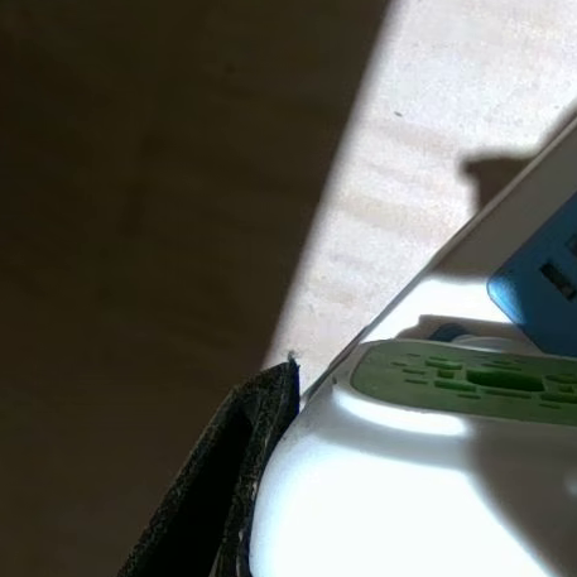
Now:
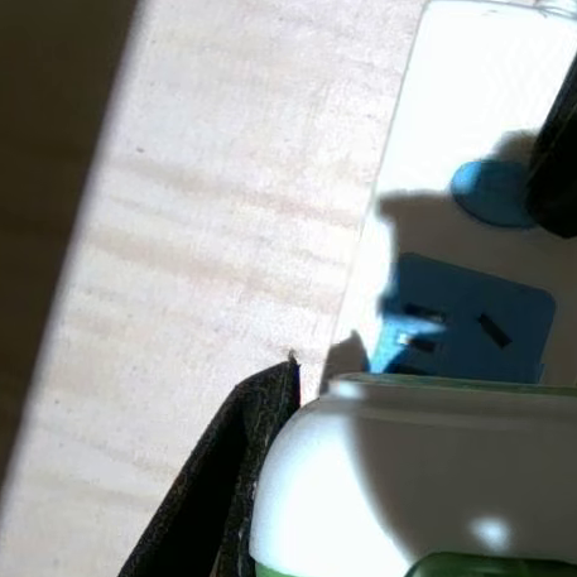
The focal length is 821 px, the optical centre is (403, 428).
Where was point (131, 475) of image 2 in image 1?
hidden
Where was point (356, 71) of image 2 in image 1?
out of view
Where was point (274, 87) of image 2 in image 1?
[548, 51]
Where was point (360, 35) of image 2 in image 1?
out of view
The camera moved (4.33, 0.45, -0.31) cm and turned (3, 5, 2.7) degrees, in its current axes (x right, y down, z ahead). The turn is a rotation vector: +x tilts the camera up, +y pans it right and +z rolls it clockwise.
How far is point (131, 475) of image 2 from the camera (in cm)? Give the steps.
Same point in image 1: hidden, so can't triangulate
Depth ≈ 21.2 cm
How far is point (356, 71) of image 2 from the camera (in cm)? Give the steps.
Same point in image 1: out of view, so can't triangulate
Depth ≈ 19.1 cm
